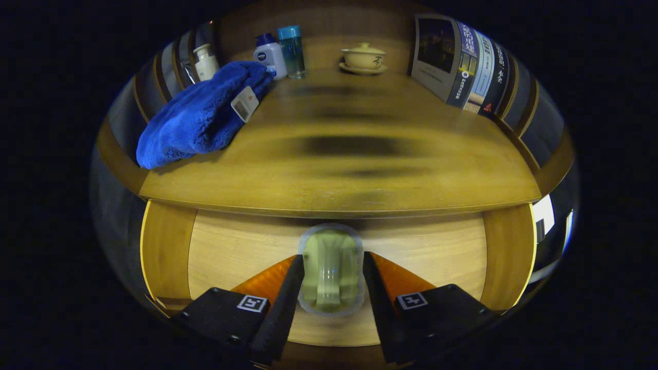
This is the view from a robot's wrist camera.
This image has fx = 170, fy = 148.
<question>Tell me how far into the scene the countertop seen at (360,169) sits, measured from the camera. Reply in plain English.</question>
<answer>That's 11.4cm.</answer>
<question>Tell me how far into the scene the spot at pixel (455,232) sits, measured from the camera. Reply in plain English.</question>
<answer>That's 20.4cm.</answer>
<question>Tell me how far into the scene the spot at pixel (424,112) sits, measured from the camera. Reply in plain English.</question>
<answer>That's 15.7cm.</answer>
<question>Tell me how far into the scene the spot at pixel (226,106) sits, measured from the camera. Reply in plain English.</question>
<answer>That's 11.2cm.</answer>
